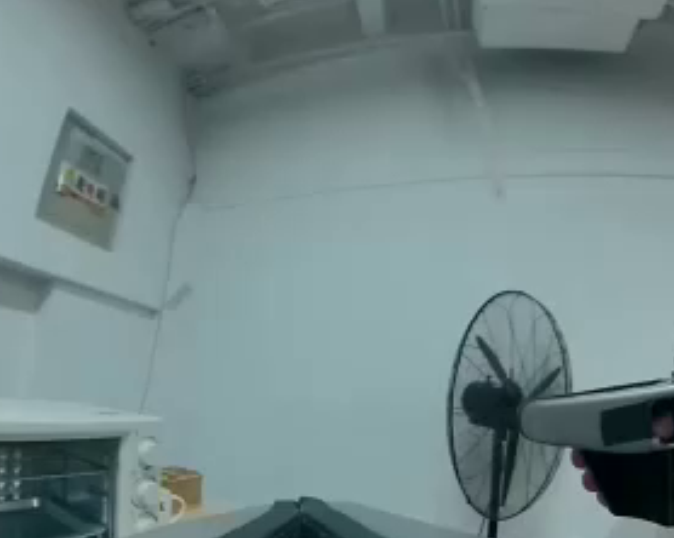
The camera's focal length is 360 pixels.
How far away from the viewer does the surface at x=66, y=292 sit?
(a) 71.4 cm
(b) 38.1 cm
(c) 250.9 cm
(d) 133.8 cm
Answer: d
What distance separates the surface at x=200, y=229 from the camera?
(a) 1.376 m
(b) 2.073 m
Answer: b
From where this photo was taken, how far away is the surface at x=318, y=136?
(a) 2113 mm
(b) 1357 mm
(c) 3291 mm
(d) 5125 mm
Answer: a
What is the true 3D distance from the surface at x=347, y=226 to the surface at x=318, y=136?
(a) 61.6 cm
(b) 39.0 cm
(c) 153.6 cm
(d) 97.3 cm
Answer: a
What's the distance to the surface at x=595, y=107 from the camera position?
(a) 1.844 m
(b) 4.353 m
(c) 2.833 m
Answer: a
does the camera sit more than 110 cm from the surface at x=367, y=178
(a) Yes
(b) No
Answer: a
